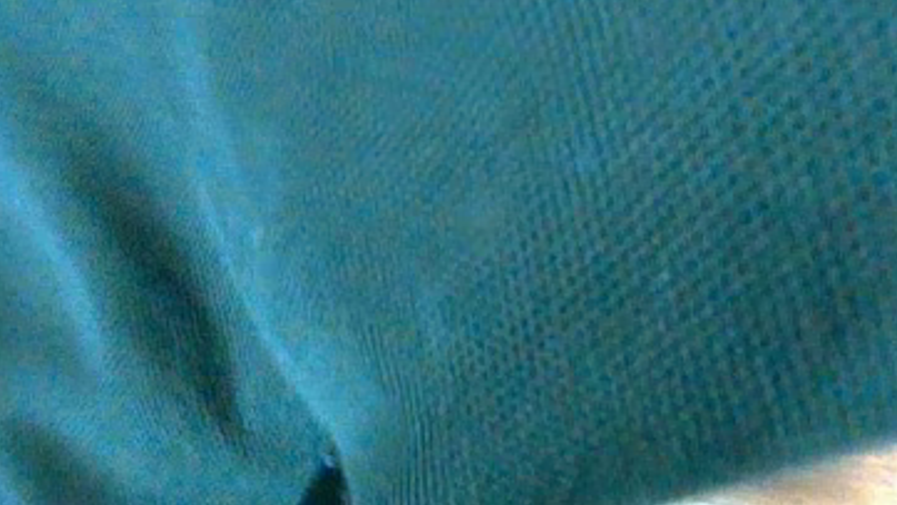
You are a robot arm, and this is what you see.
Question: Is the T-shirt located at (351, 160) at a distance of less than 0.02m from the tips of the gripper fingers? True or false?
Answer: false

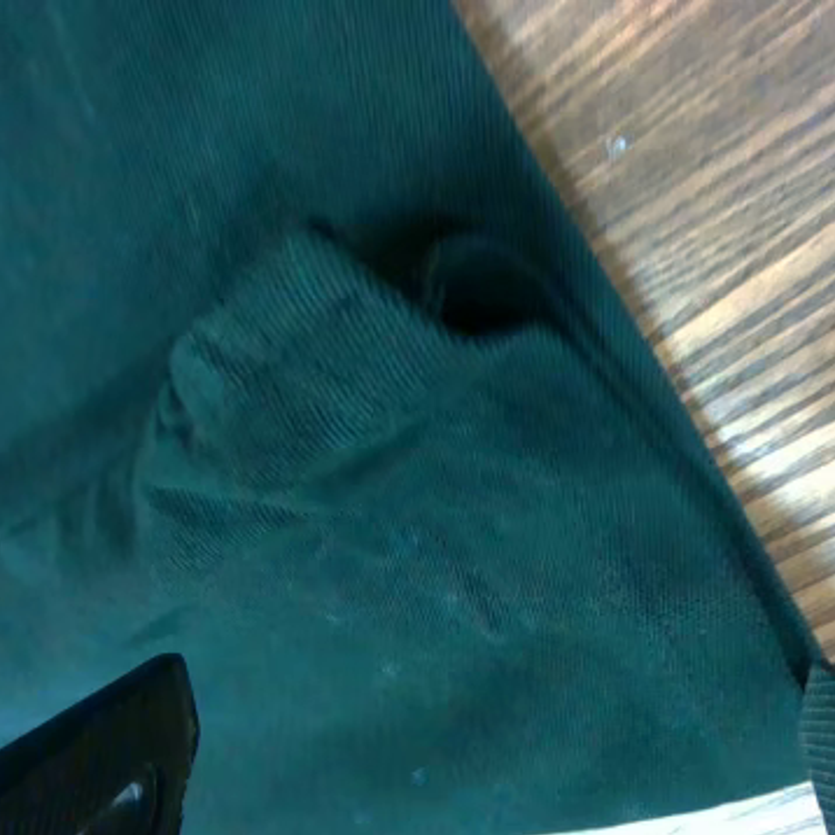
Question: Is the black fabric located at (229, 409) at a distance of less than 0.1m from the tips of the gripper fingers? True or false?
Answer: true

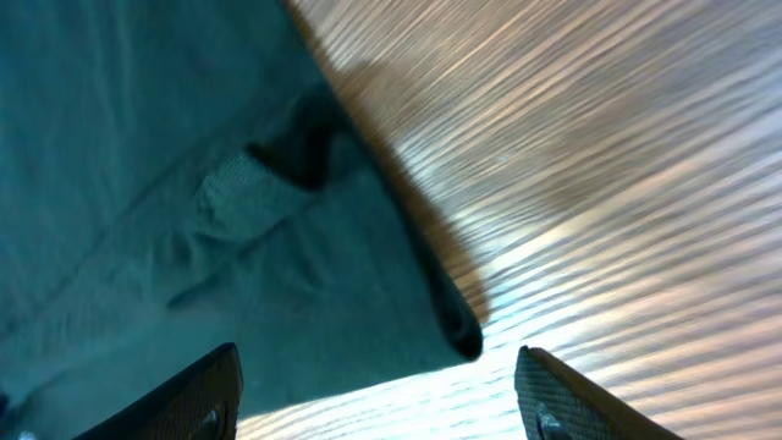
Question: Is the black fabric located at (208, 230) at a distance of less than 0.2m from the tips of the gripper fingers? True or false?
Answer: true

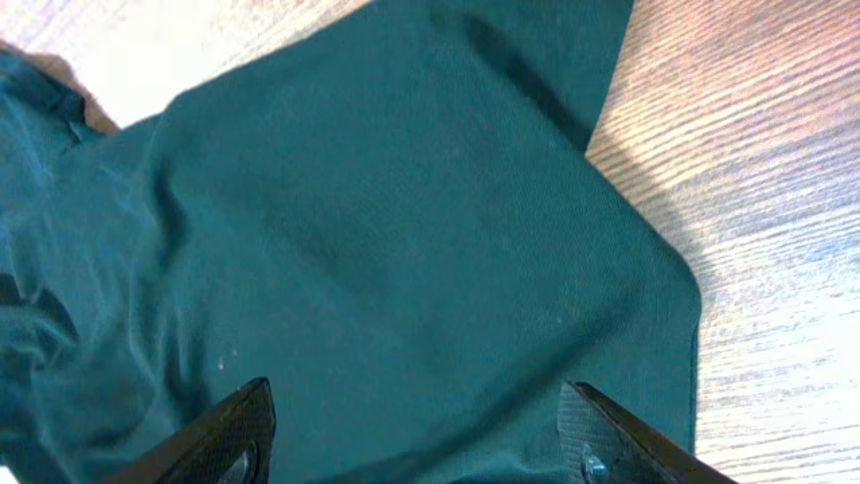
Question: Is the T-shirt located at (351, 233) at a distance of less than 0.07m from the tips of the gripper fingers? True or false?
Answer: false

